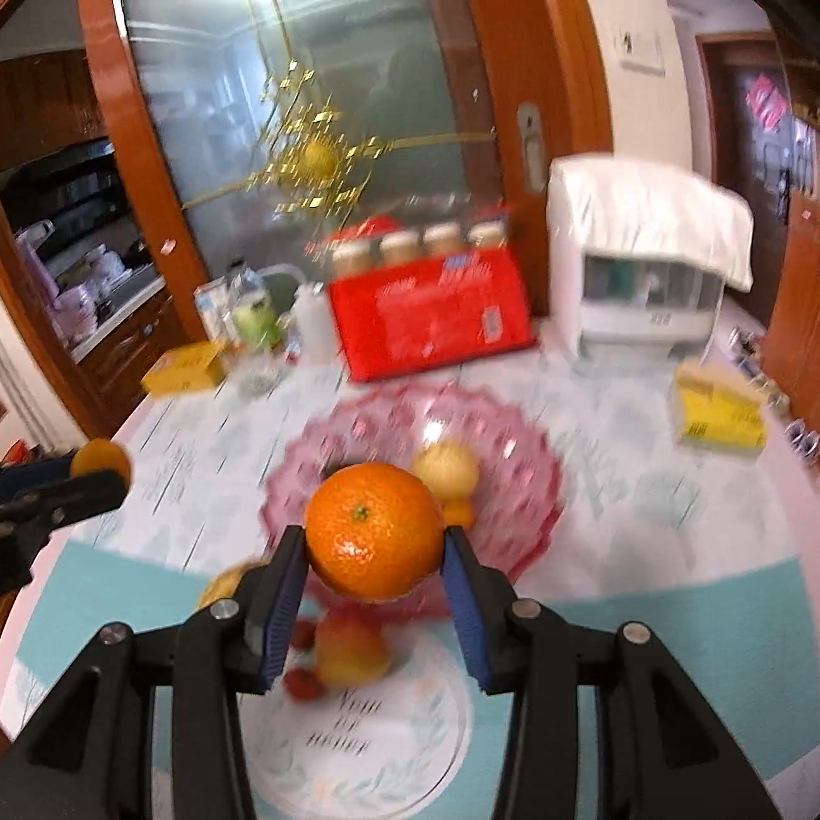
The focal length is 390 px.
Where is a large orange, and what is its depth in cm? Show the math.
Location: (373, 522)
Edge pixels: (363, 463), (386, 600)
Size in the image = √((386 - 363)² + (600 - 463)²) = 139 px
True size ≈ 4.0 cm
Depth = focal length × true size / size in the image = 390 × 4.0 / 139 = 11.2 cm
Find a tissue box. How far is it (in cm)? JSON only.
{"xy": [188, 368], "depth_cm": 65.2}
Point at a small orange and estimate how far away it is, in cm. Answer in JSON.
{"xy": [458, 513], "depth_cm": 34.2}
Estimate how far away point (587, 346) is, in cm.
46.4
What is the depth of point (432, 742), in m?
0.224
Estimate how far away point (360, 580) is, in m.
0.099
